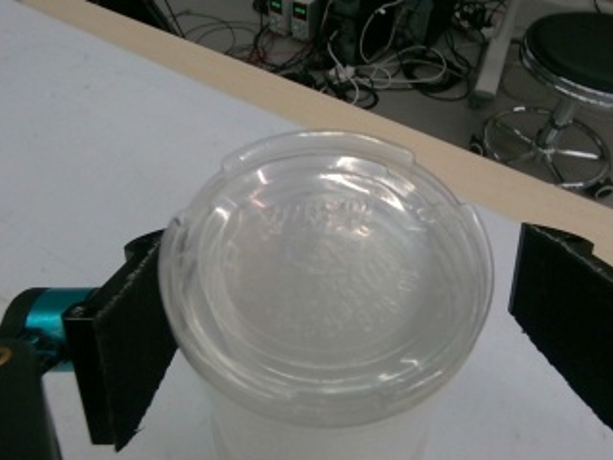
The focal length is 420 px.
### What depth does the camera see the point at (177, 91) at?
~0.394 m

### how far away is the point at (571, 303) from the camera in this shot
~0.081 m

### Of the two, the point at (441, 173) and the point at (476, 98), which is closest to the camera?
the point at (441, 173)

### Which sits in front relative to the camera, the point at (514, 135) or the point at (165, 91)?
the point at (165, 91)

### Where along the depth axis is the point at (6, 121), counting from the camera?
~0.366 m

